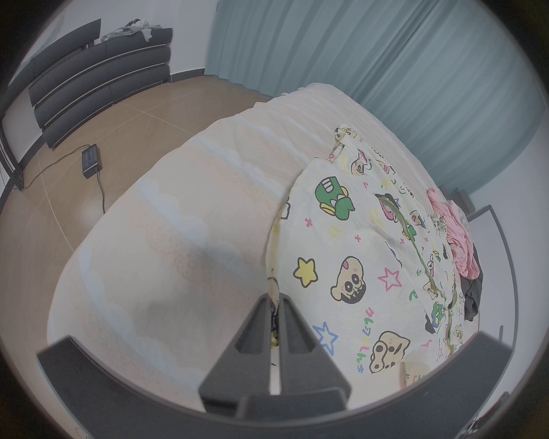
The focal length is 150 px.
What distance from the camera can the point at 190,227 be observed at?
3.63 inches

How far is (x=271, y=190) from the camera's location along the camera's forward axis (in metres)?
0.133

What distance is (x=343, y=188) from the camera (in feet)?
0.464

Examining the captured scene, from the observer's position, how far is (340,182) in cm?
14.0

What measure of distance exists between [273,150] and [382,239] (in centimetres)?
16.6

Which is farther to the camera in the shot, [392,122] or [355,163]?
[392,122]

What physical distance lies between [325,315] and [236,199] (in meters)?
0.113

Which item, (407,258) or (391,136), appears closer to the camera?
(407,258)

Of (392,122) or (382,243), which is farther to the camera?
(392,122)

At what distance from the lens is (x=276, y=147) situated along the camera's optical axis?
168mm

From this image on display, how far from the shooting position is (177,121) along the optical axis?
697 mm

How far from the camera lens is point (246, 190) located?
0.123 meters

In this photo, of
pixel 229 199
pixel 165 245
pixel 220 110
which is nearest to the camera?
pixel 165 245

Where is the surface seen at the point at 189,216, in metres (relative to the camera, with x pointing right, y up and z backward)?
(-0.059, 0.002, -0.096)

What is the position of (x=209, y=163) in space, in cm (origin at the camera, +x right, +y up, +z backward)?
(-5.9, 5.2, -12.5)

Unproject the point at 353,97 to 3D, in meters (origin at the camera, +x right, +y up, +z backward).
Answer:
(0.677, 1.026, -0.930)

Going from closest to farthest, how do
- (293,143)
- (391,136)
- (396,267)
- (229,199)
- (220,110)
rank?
(229,199) → (396,267) → (293,143) → (391,136) → (220,110)

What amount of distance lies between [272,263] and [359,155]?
0.841 feet

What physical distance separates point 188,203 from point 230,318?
8.3 cm

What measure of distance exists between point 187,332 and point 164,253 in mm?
50

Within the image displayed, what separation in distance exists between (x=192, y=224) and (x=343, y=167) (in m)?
0.200

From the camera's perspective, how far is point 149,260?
7.3 cm

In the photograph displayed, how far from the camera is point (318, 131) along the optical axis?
23.8 cm
